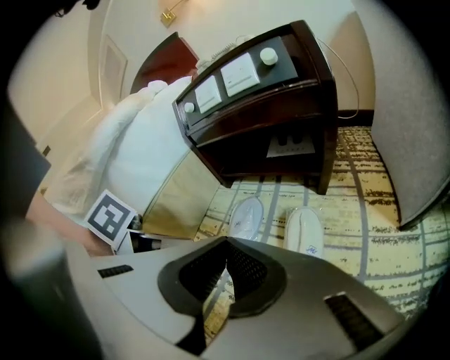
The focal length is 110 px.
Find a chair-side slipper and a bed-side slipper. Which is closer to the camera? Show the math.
Chair-side slipper: pixel (304, 228), depth ≈ 25.7 cm
Bed-side slipper: pixel (245, 216), depth ≈ 37.8 cm
Depths: 25.7 < 37.8
Answer: chair-side slipper
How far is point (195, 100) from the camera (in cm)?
30.5
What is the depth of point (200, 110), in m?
0.315
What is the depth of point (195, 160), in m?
0.511
